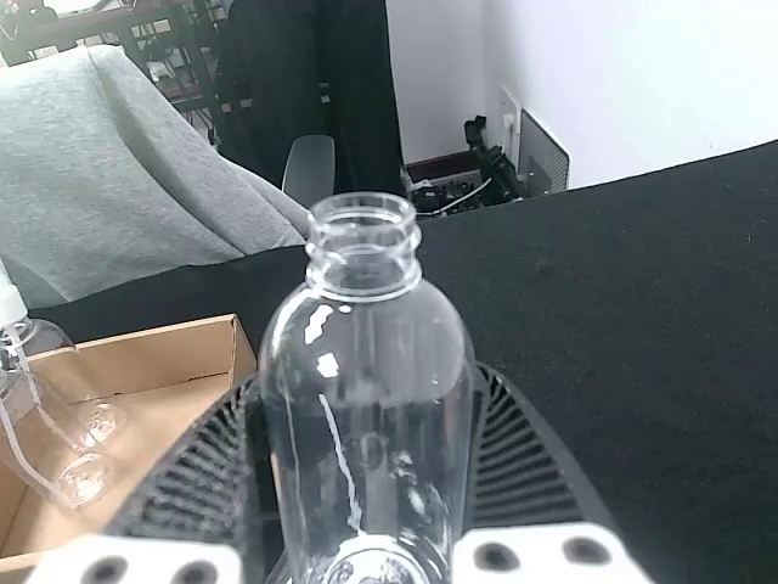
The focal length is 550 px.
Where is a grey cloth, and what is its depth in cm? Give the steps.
Location: (117, 195)
Edges: (107, 46), (162, 270)
Size in the image = √((162 − 107)² + (270 − 46)²) = 231 px
Physical size ≈ 18.4 cm
Depth = focal length × physical size / size in the image = 550 × 18.4 / 231 = 43.8 cm
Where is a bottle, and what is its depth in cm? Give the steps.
Location: (368, 371)
Edges: (260, 388), (473, 388)
Size in the image = 473 − 260 = 213 px
Physical size ≈ 4.3 cm
Depth = focal length × physical size / size in the image = 550 × 4.3 / 213 = 11.1 cm
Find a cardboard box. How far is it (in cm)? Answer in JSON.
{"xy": [165, 374], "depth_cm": 39.7}
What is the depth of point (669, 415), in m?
0.306
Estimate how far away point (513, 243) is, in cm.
43.1
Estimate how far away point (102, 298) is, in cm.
49.1
